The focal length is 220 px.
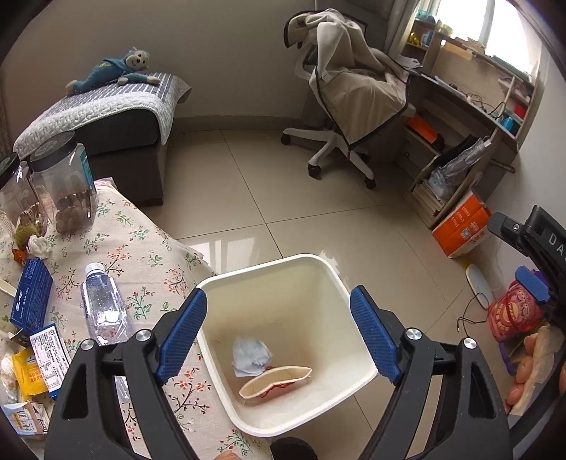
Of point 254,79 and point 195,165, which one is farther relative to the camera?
point 254,79

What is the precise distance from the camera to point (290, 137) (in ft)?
3.83

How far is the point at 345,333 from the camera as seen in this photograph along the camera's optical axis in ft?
1.04

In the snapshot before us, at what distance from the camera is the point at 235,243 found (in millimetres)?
664

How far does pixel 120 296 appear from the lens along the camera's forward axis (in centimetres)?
20.9

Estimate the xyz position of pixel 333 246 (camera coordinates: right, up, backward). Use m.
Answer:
(0.190, -0.042, -0.748)

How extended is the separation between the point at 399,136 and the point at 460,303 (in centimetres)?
111.7

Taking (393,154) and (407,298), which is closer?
(407,298)

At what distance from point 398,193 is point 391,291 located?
2.371 feet

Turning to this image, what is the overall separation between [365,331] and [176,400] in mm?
227

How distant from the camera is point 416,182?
1021 mm

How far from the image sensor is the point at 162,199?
2.238 ft

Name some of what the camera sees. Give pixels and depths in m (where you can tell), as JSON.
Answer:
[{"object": "water bottle", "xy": [104, 311]}, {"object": "white bin", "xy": [357, 368], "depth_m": 0.275}]

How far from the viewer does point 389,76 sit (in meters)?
0.70

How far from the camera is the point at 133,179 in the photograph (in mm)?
546

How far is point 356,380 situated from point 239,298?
218 millimetres

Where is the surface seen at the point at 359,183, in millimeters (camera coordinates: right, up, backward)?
(430, 267, -1080)

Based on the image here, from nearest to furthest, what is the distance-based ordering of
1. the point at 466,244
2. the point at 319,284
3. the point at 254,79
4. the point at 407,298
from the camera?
the point at 319,284
the point at 407,298
the point at 466,244
the point at 254,79
